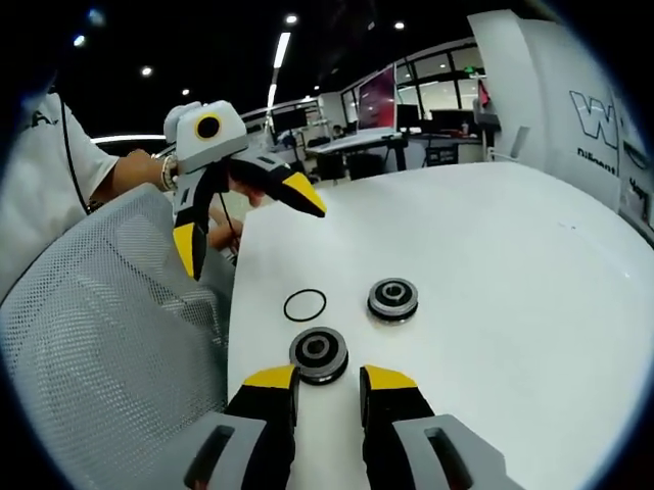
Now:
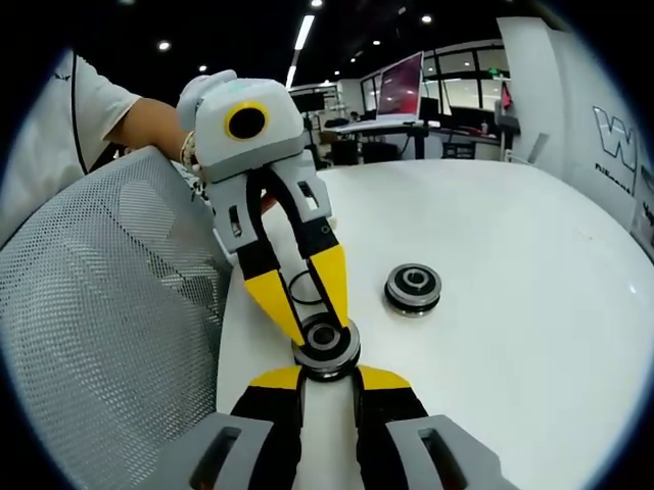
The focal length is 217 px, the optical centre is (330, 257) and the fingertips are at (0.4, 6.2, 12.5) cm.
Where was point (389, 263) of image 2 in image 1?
[371, 279]
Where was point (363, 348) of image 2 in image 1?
[351, 354]
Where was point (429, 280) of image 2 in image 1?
[406, 291]
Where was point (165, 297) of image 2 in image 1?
[173, 323]
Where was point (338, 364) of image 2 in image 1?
[330, 369]
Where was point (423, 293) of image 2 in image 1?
[401, 303]
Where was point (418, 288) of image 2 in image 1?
[396, 300]
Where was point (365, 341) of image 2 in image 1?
[352, 348]
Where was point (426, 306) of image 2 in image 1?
[406, 315]
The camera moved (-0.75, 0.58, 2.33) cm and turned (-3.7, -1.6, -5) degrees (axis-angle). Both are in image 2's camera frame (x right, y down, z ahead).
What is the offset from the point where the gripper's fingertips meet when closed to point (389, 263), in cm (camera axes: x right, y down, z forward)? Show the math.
Match in image 1: (371, 279)
Lens distortion: too large to triangulate
Estimated depth ≈ 19.5 cm
Right of the camera ≈ 5.5 cm
Down from the camera ≈ 0.6 cm
Offset = (right, down, depth) − fingertips = (5.5, 0.6, 19.5) − (0.4, 6.2, 12.5) = (5.1, -5.6, 7.0) cm
Between the fingers? no
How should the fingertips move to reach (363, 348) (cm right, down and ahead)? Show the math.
Match in image 1: (351, 354)
Lens distortion: too large to triangulate
Estimated depth ≈ 13.2 cm
Right of the camera ≈ 2.2 cm
Down from the camera ≈ 6.0 cm
Offset = (right, down, depth) − fingertips = (2.2, 6.0, 13.2) − (0.4, 6.2, 12.5) = (1.8, -0.2, 0.7) cm
Between the fingers? maybe
